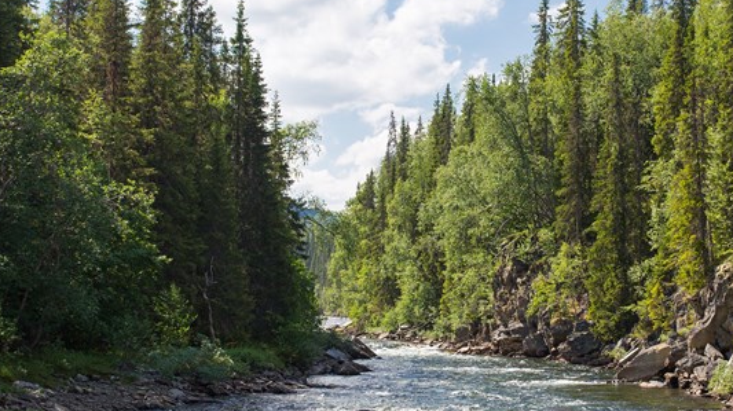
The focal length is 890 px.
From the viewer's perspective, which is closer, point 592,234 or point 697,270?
point 697,270

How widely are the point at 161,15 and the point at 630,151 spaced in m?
32.5

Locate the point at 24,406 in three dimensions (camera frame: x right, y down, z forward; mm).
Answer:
(-9527, 5607, 26267)

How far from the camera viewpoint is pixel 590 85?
7321 centimetres

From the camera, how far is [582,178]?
64866 millimetres

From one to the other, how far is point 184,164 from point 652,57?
43410 mm

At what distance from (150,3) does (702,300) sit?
32572 millimetres

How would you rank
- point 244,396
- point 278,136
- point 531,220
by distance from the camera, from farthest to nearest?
1. point 531,220
2. point 278,136
3. point 244,396

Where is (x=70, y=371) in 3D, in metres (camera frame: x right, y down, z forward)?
(-10.41, 5.88, 33.05)

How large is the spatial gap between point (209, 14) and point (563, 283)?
101 ft

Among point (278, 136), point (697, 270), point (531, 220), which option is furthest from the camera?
point (531, 220)

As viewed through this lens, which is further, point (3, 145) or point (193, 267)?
point (193, 267)

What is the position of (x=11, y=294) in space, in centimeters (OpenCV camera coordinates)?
(-1317, 330, 3490)

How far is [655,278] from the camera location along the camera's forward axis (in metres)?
51.9

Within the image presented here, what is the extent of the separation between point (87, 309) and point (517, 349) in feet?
127

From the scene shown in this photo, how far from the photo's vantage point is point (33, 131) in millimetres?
31846

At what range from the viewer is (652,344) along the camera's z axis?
1959 inches

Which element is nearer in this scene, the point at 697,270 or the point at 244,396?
the point at 244,396

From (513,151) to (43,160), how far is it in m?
48.6

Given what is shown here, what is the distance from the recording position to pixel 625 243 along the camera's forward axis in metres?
58.3

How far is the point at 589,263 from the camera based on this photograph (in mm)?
60140

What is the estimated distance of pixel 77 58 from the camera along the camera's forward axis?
33.1 m

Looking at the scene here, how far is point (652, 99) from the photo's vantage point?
6209 cm
